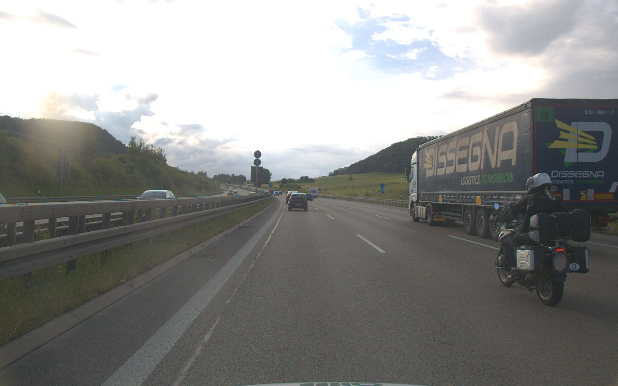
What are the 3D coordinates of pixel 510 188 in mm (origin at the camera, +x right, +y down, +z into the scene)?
(6029, -56, 15945)

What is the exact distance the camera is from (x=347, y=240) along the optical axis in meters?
17.4

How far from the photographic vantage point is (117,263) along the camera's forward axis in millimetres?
8800

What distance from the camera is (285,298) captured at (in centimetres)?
776

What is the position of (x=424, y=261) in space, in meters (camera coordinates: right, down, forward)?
(2.56, 1.58, 12.03)

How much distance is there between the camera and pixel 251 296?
7.86 m

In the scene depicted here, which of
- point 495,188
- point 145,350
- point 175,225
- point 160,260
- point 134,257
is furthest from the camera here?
point 495,188

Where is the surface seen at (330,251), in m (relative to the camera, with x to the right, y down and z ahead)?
(0.45, 1.58, 14.03)

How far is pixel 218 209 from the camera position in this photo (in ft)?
65.1

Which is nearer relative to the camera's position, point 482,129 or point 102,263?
point 102,263

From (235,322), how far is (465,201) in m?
15.6

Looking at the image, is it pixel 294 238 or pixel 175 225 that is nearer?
pixel 175 225

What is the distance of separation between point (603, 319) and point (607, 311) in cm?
12

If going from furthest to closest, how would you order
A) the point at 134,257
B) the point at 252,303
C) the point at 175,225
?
the point at 175,225, the point at 134,257, the point at 252,303

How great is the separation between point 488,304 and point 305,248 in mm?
7912

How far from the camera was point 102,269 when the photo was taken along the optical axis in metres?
8.60

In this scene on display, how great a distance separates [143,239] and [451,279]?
5.91m

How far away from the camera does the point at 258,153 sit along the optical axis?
178ft

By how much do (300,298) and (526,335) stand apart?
126 inches

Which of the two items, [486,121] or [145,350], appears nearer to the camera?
[145,350]

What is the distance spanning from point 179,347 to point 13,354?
1470 millimetres

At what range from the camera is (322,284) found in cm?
886

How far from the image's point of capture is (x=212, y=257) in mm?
12420
